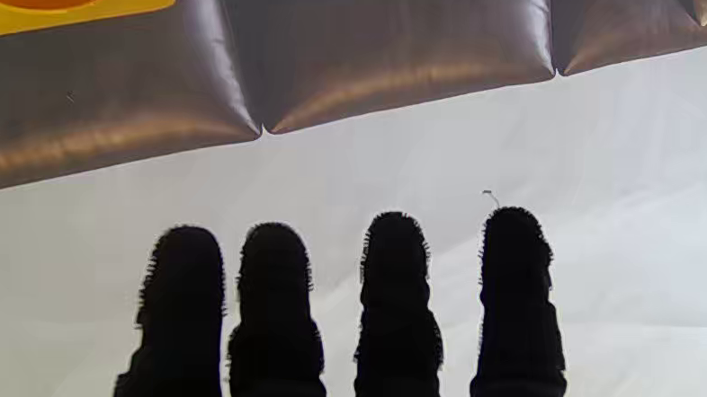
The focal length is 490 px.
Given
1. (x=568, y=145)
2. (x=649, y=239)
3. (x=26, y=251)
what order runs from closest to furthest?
(x=26, y=251), (x=568, y=145), (x=649, y=239)

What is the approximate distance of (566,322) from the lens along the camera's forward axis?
68.6cm

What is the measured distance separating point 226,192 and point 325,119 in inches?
5.37

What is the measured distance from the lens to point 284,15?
539mm

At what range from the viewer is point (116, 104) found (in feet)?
1.665

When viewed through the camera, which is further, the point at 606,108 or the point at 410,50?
the point at 606,108

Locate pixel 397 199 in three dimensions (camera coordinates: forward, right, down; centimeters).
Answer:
(59.5, 5.4, 0.2)

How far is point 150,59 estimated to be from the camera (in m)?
0.511

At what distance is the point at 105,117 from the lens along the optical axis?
50.6 cm

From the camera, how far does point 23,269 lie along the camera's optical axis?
50.1cm

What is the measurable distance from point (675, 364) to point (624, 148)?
0.376 meters

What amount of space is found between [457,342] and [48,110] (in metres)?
0.535

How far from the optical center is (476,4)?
587mm

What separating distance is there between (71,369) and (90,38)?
0.338 m

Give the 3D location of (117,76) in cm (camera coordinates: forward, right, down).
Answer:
(50.5, -23.3, -12.1)

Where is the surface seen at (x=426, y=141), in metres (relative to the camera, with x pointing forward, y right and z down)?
(0.598, 0.091, -0.069)

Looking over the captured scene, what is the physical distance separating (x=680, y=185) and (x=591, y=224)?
6.78 inches

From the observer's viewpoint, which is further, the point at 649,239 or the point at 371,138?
the point at 649,239

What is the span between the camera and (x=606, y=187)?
67.8cm

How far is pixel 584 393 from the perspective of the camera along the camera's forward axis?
2.341 feet

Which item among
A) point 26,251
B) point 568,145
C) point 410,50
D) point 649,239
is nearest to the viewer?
point 26,251

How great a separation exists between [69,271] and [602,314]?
692mm

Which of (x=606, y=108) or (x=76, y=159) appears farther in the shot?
(x=606, y=108)
